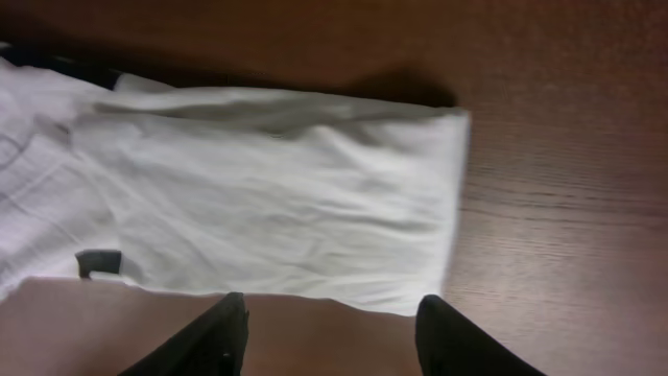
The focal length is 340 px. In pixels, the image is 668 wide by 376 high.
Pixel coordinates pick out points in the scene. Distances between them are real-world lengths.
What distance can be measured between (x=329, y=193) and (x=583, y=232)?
0.618 ft

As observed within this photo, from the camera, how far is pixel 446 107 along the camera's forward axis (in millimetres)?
222

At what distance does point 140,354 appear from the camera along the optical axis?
340 millimetres

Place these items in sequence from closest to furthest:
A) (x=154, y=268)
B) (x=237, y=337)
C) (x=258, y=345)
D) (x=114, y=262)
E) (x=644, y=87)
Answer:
1. (x=237, y=337)
2. (x=644, y=87)
3. (x=154, y=268)
4. (x=114, y=262)
5. (x=258, y=345)

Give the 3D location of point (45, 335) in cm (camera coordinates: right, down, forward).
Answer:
(-29.2, 15.2, 34.4)

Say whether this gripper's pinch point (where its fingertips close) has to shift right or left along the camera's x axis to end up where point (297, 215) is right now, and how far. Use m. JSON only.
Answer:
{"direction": "left", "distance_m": 0.023}

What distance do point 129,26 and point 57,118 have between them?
0.081m

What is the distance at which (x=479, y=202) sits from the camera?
244mm

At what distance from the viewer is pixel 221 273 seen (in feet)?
0.875

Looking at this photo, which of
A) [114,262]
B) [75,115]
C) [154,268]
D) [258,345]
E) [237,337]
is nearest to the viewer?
[237,337]

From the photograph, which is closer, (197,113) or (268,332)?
(197,113)

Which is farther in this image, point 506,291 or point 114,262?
point 114,262

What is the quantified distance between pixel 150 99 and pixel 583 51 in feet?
0.886

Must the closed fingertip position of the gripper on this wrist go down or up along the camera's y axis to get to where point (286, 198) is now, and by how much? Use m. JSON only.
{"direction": "up", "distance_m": 0.027}

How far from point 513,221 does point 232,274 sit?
0.710 ft

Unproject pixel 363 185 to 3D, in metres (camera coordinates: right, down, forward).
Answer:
(0.021, -0.001, 0.221)

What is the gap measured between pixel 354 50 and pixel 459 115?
78mm

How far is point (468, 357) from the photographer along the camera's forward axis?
6.3cm

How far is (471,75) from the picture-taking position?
214 millimetres

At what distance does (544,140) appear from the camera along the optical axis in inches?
8.82

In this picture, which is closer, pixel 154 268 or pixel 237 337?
pixel 237 337

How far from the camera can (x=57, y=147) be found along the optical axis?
0.234 metres

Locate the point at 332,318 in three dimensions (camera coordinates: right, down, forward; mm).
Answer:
(1, 115, 297)

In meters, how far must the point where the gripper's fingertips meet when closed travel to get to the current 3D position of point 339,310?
0.211

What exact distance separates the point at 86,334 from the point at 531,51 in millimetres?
456

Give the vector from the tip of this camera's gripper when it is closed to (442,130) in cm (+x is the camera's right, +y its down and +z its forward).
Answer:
(6.8, -6.9, 11.1)

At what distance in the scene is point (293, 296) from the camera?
0.292m
